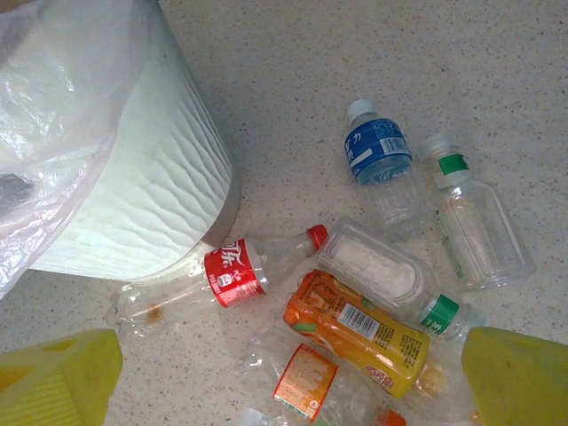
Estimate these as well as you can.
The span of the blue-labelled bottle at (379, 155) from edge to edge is 0.06 m.
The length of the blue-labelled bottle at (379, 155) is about 0.16 m.
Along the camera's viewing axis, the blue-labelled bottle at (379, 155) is 0.35 m out.
